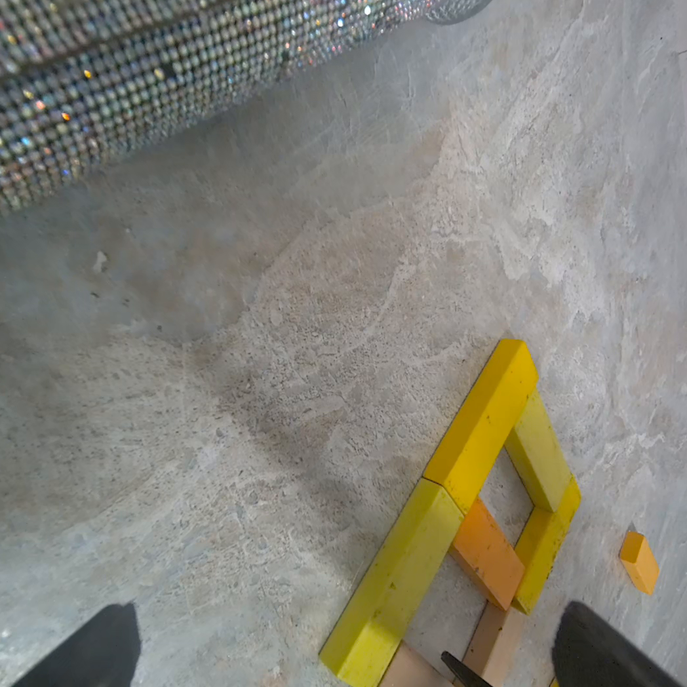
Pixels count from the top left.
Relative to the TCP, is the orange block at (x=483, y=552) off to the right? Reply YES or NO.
YES.
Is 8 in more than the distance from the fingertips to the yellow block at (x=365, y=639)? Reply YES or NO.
YES.
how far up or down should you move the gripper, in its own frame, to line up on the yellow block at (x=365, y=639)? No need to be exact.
4 in down.
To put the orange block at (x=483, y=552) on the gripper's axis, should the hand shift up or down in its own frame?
Down.
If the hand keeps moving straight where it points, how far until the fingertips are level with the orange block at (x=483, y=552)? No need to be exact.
4 in.
